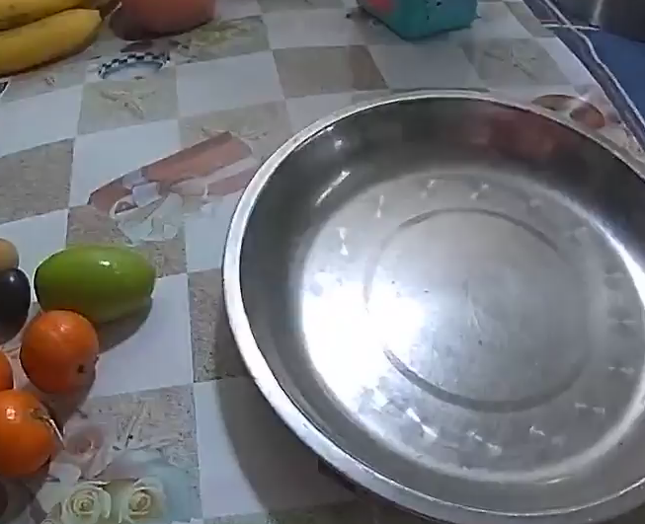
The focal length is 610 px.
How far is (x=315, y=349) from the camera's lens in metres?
0.268

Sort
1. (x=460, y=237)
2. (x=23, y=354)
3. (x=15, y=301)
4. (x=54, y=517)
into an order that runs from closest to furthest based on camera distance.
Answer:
1. (x=54, y=517)
2. (x=23, y=354)
3. (x=15, y=301)
4. (x=460, y=237)

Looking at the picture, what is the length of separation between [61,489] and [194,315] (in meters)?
0.103

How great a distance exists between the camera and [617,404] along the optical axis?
9.83 inches

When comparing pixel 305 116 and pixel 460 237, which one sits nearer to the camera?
pixel 460 237

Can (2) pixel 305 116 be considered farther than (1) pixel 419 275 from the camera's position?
Yes

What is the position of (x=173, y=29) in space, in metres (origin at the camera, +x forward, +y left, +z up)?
(0.435, 0.107, 0.184)

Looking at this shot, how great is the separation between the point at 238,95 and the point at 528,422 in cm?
26.5

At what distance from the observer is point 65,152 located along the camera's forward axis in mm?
358

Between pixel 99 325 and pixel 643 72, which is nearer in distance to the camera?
pixel 99 325

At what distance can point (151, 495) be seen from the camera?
227 mm

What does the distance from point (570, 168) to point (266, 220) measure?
173 mm

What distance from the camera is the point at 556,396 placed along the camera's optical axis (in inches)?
10.03

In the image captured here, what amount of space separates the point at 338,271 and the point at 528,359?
100 mm

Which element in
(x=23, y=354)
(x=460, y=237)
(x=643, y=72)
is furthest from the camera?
(x=643, y=72)

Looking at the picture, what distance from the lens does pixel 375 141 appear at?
0.327 meters

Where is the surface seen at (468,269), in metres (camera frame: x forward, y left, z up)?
(0.297, -0.073, -0.002)

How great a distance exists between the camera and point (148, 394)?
0.257 meters

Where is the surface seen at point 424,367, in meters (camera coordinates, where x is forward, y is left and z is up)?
(0.264, -0.046, -0.046)

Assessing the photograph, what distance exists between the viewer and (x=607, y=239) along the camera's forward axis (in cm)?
30.6

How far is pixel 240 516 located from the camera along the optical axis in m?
0.223

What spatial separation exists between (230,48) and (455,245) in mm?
227

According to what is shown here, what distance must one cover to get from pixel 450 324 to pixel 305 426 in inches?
3.85
